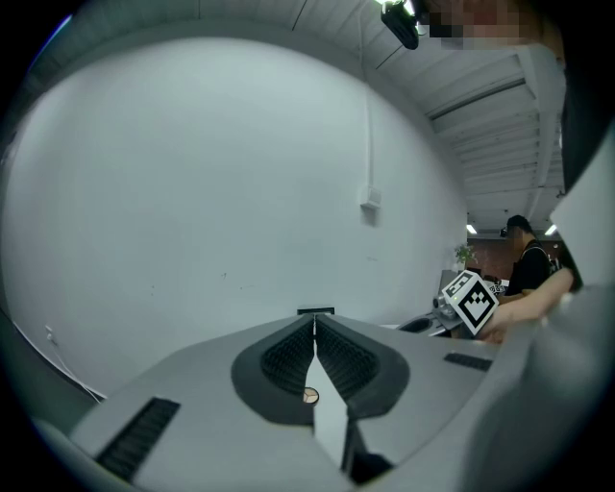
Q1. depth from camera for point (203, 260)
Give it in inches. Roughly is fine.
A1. approx. 15 in

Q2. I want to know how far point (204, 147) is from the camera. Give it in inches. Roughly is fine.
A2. approx. 14 in

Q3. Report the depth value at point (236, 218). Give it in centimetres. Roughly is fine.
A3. approx. 42 cm

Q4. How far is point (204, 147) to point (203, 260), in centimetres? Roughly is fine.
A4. approx. 37 cm

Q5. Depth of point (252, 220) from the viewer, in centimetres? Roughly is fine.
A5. approx. 44 cm

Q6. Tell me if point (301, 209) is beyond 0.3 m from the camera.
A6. yes

